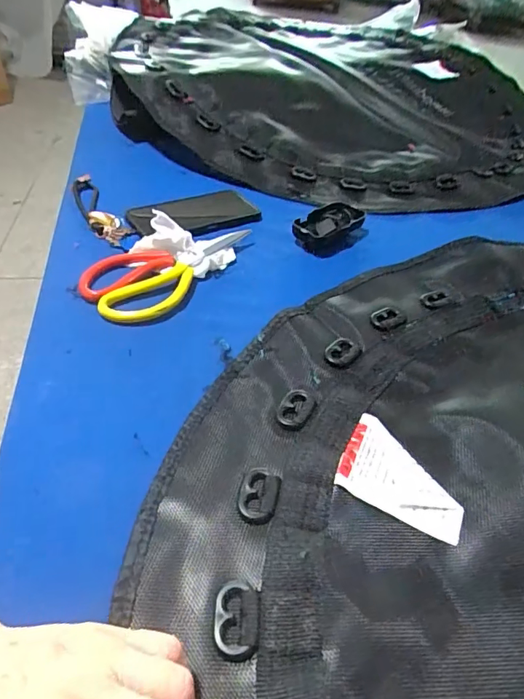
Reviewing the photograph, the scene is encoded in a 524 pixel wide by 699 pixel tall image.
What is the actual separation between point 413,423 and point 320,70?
94.6 cm

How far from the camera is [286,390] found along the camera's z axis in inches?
16.13

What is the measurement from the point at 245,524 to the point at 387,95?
1064 millimetres

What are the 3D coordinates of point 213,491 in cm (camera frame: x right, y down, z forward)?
(-3.4, 10.0, 34.1)

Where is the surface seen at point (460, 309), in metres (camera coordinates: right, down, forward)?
(0.215, -0.043, 0.522)

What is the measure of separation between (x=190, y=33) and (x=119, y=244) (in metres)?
0.72

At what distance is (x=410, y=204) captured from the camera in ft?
2.37

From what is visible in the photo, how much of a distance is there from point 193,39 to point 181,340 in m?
0.85

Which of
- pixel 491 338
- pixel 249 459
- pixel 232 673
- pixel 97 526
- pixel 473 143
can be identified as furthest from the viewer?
pixel 473 143

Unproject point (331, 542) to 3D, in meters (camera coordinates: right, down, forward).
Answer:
(0.046, 0.129, 0.321)

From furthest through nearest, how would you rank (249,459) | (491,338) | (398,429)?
1. (491,338)
2. (398,429)
3. (249,459)

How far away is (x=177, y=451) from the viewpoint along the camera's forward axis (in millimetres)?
365

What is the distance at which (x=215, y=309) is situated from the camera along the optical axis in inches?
19.44

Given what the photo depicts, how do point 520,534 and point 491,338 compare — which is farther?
point 491,338

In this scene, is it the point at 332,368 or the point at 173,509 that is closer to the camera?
the point at 173,509

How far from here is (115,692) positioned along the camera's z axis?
0.21 m

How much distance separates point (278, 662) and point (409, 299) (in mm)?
380

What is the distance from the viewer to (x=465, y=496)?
0.35 meters

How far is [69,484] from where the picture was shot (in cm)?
34.1

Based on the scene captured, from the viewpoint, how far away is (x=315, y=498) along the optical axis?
1.121 feet

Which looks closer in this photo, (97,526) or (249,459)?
(97,526)

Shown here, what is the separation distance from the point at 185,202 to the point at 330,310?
0.887 feet

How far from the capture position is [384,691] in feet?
0.87
